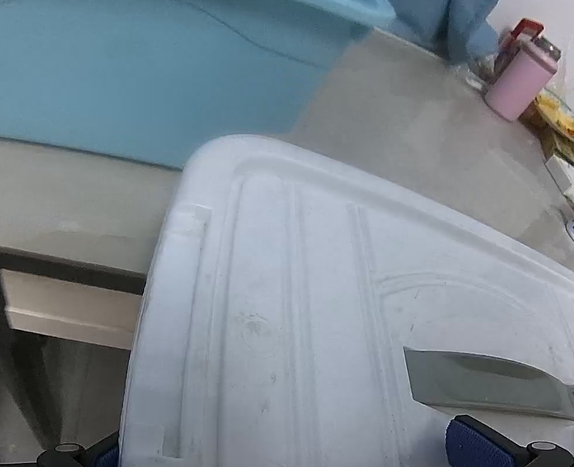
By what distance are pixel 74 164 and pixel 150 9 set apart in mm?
136

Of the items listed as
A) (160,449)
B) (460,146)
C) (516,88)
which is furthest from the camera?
(516,88)

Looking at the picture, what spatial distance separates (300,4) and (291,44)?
33 mm

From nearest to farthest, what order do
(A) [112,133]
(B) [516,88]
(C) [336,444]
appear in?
1. (C) [336,444]
2. (A) [112,133]
3. (B) [516,88]

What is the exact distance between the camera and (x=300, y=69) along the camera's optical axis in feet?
1.004

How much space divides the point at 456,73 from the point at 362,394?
995 millimetres

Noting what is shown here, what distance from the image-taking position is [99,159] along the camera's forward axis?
1.090ft

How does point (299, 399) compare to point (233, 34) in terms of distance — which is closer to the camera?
point (299, 399)

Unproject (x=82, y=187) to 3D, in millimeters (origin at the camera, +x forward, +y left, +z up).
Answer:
(307, 153, 39)

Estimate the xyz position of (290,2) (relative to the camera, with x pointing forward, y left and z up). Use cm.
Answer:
(26.0, -0.1, 15.2)

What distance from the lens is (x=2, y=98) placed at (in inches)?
10.95

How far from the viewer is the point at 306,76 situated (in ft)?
1.025

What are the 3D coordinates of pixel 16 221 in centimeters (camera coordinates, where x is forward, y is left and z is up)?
(26.6, 18.8, 1.6)

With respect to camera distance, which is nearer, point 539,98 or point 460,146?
point 460,146

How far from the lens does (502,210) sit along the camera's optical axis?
57.0 cm

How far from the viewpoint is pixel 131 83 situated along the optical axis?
294mm

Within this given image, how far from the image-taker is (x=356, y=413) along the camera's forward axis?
130 mm

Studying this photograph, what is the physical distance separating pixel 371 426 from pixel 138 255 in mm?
207

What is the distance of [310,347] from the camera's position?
14.1 cm

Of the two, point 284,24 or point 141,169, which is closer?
point 284,24

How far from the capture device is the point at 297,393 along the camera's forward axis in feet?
0.417

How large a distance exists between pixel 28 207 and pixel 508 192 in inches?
24.60

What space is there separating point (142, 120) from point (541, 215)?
0.600 m
